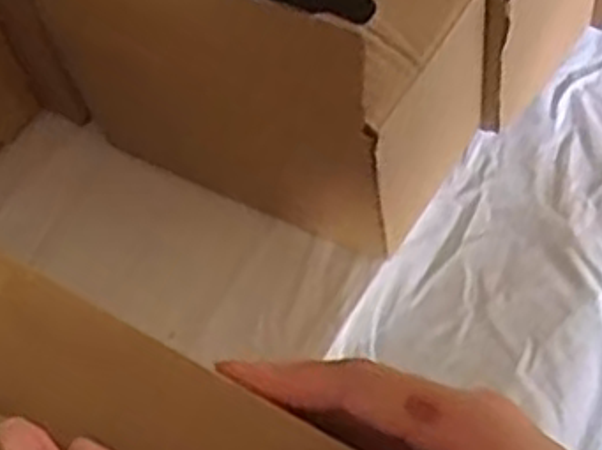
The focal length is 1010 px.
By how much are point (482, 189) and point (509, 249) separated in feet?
0.115

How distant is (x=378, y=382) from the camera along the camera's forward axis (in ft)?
0.976

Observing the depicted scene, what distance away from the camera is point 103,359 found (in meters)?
0.307

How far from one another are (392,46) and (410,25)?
13 millimetres

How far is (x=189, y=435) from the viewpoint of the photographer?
30.0 cm

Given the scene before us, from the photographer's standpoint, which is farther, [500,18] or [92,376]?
[500,18]

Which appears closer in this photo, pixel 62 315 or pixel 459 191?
pixel 62 315

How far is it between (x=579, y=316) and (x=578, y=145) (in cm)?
9.9

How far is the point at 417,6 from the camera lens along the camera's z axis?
421mm

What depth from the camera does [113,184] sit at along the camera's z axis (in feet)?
1.797

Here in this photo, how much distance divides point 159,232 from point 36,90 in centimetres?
10.8

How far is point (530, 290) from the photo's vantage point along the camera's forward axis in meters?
0.502

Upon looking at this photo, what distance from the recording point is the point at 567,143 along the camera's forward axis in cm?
54.1

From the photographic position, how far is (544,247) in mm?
510

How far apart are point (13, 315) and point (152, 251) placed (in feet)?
0.709

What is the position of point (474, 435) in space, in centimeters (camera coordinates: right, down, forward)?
(4.8, 5.9, 28.3)

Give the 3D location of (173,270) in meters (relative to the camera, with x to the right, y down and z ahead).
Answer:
(-0.065, 0.023, 0.518)

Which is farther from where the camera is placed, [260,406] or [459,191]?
[459,191]

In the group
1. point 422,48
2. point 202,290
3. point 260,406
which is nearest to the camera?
point 260,406

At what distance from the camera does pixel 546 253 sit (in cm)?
50.9

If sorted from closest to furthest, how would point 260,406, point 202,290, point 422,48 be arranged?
1. point 260,406
2. point 422,48
3. point 202,290

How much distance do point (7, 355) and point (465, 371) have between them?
25.2 centimetres

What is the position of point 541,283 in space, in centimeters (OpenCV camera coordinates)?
(11.9, 2.9, 50.2)
